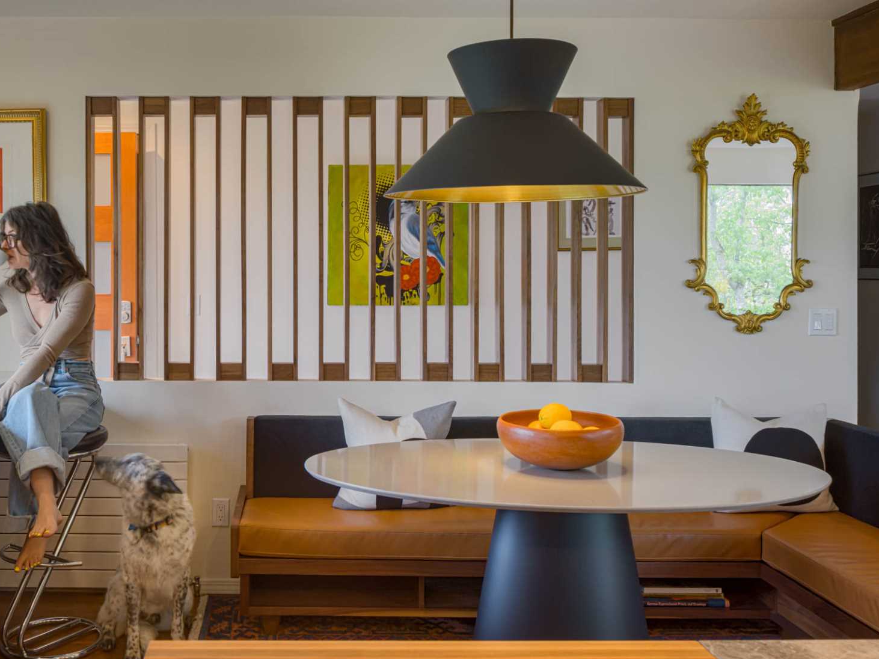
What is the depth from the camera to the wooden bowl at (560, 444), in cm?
207.6
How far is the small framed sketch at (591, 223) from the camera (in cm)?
437.9
